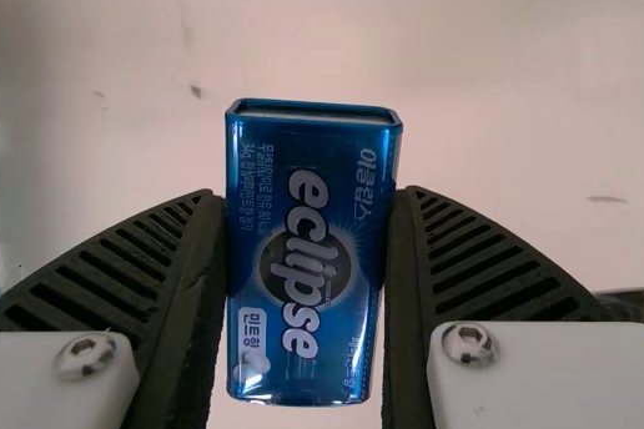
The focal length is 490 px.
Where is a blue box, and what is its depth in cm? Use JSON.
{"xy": [306, 149], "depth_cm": 10.9}
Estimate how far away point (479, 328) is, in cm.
6.9
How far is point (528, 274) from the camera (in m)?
0.088
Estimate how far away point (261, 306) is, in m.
0.119
